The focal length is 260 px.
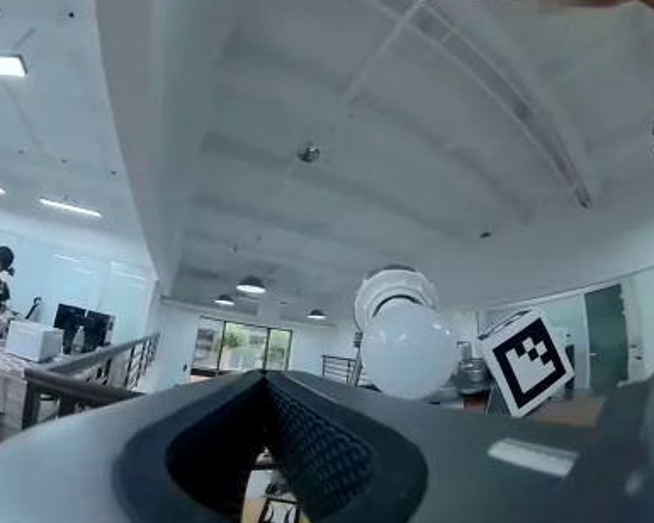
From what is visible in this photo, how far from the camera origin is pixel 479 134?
2815 millimetres

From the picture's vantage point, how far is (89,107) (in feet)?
6.488

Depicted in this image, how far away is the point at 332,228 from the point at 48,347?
15.794 feet

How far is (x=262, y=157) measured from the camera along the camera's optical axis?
3270mm

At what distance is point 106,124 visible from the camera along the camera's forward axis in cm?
229.6

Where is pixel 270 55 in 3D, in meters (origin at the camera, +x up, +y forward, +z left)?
(1.879, 1.899, 0.414)

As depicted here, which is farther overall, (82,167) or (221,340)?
(221,340)

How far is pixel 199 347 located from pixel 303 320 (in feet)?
9.355

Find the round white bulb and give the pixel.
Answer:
(408, 350)

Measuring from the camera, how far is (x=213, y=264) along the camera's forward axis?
230.83 inches

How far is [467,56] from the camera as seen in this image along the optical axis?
1720 mm

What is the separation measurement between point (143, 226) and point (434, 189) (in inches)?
156.96

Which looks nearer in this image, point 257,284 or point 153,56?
point 153,56

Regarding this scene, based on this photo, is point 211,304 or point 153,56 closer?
point 153,56

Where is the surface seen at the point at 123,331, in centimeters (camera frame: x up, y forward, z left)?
(-143.4, 382.6, 379.2)

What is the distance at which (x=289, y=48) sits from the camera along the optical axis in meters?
1.856

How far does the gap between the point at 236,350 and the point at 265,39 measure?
6.228 m

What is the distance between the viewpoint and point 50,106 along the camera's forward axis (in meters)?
1.730
